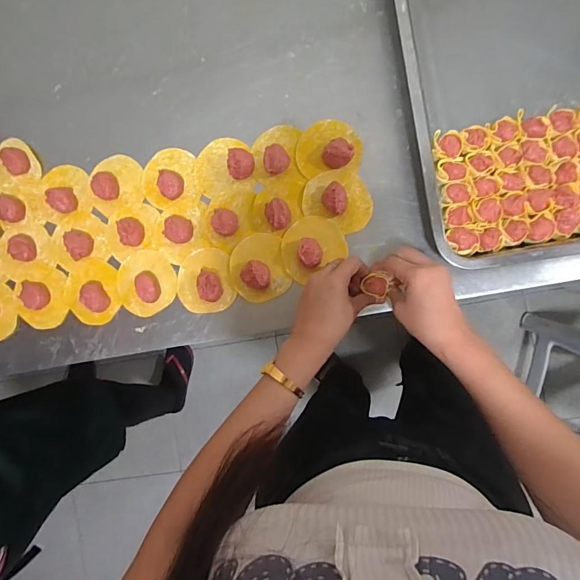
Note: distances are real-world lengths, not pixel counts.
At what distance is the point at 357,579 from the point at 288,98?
50.2 centimetres

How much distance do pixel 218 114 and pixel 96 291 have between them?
285 mm

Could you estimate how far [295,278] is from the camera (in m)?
0.500

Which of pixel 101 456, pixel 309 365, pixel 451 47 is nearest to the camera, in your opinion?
pixel 309 365

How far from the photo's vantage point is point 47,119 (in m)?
0.542

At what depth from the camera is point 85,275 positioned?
0.533m

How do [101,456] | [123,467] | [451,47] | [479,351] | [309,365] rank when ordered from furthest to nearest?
[123,467] → [101,456] → [451,47] → [309,365] → [479,351]

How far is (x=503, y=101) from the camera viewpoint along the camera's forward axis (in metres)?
0.490

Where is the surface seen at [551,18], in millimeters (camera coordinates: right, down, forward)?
(329, -342, 495)

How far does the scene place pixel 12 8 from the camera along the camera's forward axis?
0.541 m

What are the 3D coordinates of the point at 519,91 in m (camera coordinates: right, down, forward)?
(0.286, -0.248, 0.492)

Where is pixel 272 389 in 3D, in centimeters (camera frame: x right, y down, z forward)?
(-1.8, 10.1, 40.1)

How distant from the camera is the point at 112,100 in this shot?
53.7 centimetres

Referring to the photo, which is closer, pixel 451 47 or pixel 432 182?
pixel 432 182

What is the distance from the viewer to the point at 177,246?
52.1 centimetres

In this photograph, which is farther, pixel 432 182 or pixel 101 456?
pixel 101 456

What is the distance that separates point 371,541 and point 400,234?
0.362 metres

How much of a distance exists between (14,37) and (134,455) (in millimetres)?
1309

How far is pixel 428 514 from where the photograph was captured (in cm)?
22.0

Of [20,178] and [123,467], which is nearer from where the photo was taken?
[20,178]

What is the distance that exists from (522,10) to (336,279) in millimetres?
425

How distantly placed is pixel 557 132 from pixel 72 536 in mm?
1847

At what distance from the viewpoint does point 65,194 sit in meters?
0.521
